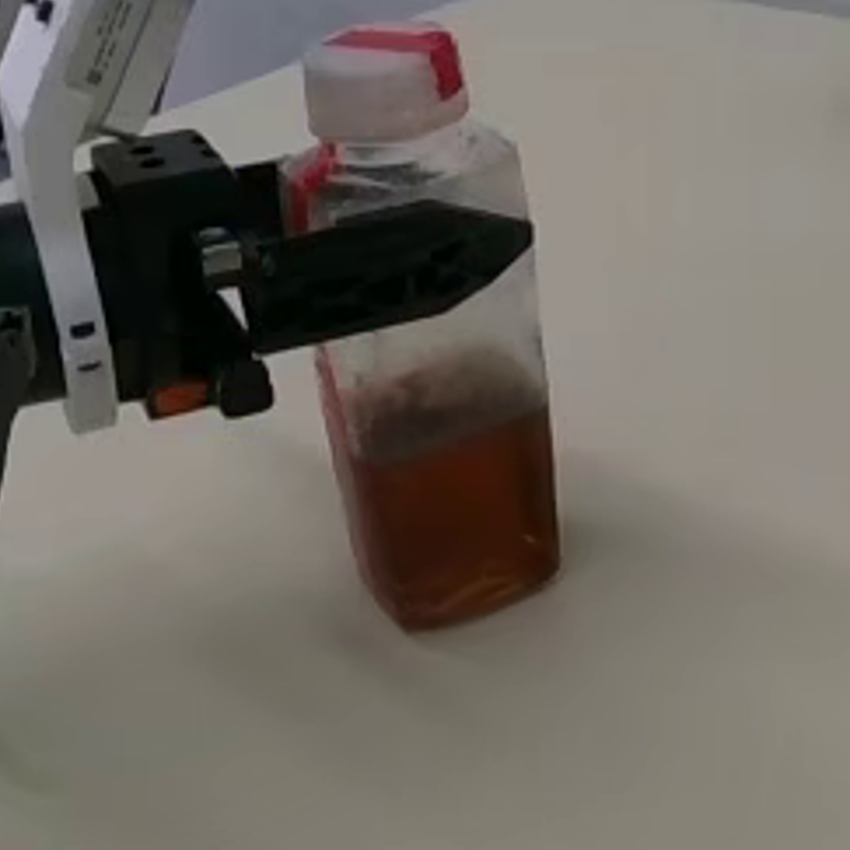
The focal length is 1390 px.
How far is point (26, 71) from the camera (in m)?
0.306
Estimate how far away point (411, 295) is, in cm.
33.7
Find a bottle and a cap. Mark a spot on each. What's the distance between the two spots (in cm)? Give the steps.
Bottle: at (438, 428), depth ≈ 36.1 cm
Cap: at (386, 82), depth ≈ 33.5 cm
Offset in the image plane ≈ 8.9 cm
Depth offset = 36.1 - 33.5 = 2.6 cm
Distance = √(offset in the image plane² + depth offset²) = √(8.9² + 2.6²) = 9.3 cm
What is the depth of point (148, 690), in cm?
37.3
